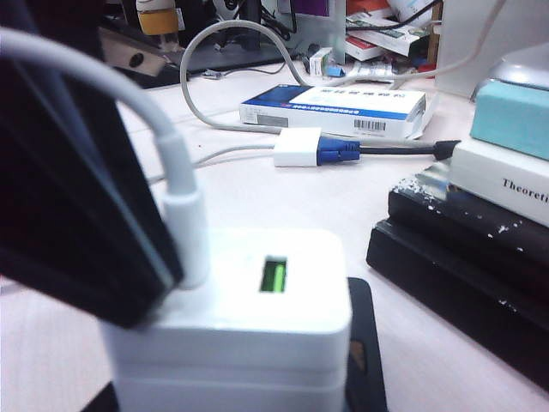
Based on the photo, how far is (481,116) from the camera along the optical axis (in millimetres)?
186

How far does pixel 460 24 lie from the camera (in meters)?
0.46

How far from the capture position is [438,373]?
16.5 cm

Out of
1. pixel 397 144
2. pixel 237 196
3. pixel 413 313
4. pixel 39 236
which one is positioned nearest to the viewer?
pixel 39 236

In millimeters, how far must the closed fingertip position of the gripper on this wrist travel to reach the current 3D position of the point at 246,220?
186

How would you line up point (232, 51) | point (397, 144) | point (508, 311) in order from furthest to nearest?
1. point (232, 51)
2. point (397, 144)
3. point (508, 311)

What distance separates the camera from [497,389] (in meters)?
0.16

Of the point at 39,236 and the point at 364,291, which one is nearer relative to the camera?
the point at 39,236

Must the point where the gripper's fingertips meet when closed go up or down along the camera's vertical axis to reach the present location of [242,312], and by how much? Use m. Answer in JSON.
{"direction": "up", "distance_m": 0.019}

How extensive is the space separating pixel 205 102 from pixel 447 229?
1.443 ft

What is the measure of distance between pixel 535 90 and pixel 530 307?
0.09 metres

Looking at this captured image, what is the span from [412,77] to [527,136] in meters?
0.38

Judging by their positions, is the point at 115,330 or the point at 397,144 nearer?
the point at 115,330

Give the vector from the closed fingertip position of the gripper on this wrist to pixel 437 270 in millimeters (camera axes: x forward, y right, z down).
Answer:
(89, 83, -6)

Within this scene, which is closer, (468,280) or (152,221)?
(152,221)

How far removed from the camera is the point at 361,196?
0.969ft

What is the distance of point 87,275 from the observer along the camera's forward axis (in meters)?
0.06

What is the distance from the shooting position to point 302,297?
66 millimetres

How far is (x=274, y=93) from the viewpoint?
1.582 feet

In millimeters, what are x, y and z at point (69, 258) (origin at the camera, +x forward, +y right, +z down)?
(57, -31, 8)

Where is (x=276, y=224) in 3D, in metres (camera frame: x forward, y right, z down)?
(0.272, -0.002, 0.014)

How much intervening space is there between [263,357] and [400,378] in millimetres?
124

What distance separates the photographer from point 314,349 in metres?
0.06

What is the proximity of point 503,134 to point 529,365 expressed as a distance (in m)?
0.10

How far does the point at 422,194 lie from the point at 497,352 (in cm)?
7.8

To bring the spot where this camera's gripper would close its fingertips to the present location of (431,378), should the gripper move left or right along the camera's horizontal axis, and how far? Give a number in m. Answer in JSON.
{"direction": "right", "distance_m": 0.072}

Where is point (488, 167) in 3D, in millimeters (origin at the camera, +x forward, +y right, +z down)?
(181, 97, -17)
